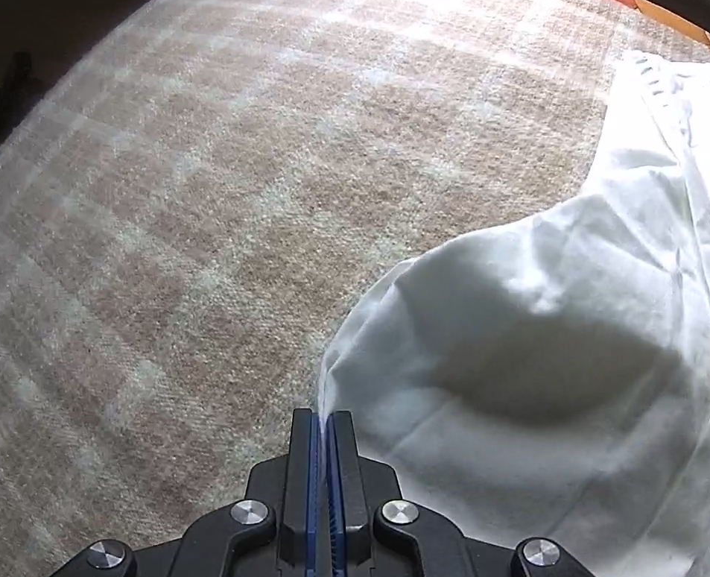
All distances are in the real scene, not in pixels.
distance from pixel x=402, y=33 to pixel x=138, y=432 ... 8.5 inches.
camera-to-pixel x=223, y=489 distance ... 5.1 inches.
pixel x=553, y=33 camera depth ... 8.0 inches.
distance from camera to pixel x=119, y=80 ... 9.1 inches.
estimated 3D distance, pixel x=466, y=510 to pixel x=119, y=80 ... 10.9 inches.
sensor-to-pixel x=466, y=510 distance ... 4.8 inches.
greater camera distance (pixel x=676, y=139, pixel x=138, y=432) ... Pixel x=676, y=139.
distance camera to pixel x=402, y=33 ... 8.3 inches.
